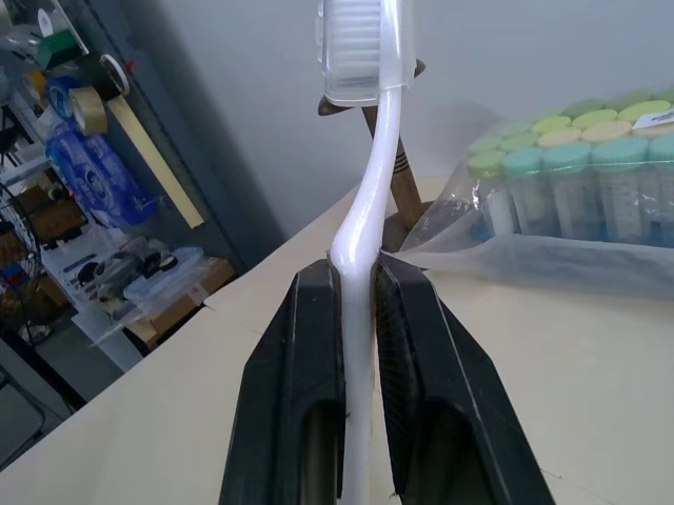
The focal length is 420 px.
Q1. how far point x=670, y=211 from point x=245, y=46
Use centimeters. Answer in JSON.
A1. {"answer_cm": 78.2}

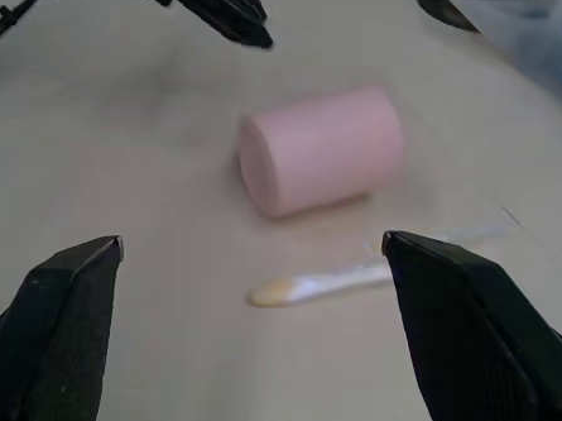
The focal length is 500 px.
Q2. how far point x=336, y=166 from point x=411, y=247
Use centimeters. Answer in JSON.
A2. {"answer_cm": 24.5}

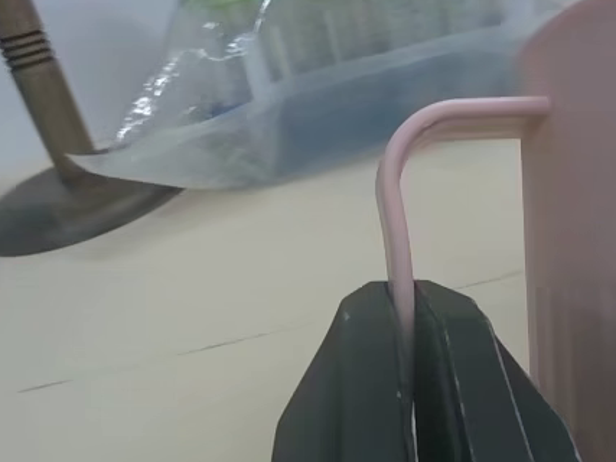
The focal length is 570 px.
Q3. how far point x=361, y=39 from point x=471, y=123
Use centimeters. Answer in JSON.
A3. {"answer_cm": 27.5}

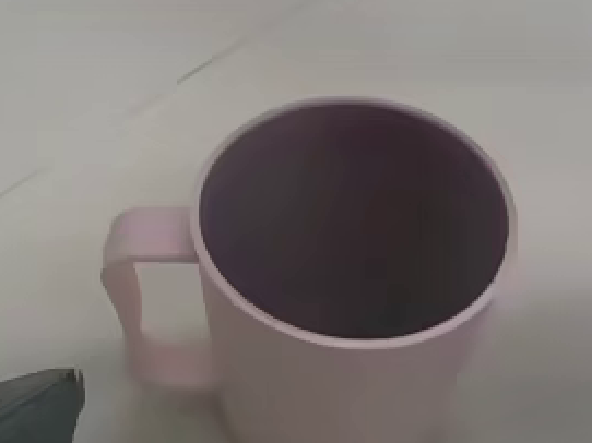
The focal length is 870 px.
Q4. how far point x=405, y=160 from point x=55, y=439
Use centimeters. Answer in JSON.
A4. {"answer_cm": 16.6}

